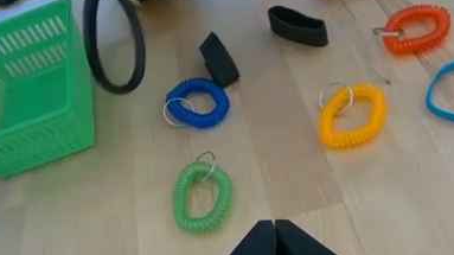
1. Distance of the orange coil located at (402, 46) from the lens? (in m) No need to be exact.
0.30 meters
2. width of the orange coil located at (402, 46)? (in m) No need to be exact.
0.05 meters
